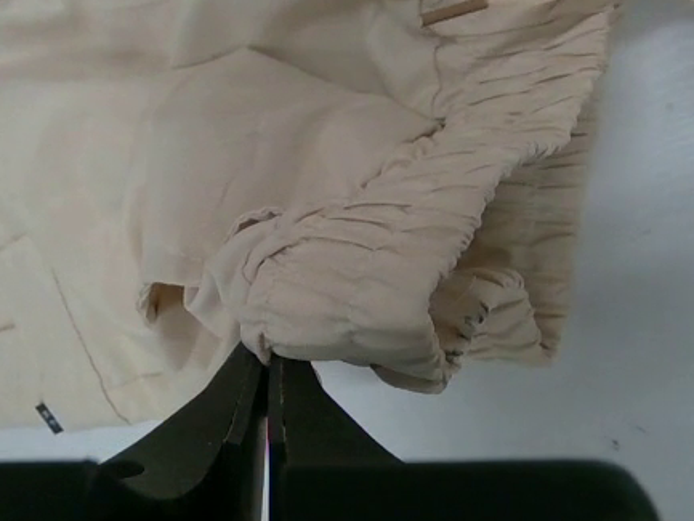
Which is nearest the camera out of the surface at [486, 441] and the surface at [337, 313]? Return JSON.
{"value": "surface at [337, 313]"}
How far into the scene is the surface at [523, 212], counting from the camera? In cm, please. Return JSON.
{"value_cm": 20.5}
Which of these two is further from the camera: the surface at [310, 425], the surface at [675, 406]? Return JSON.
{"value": "surface at [675, 406]"}
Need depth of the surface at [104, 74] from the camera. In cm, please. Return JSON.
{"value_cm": 25.5}
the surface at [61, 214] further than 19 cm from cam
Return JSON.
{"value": true}
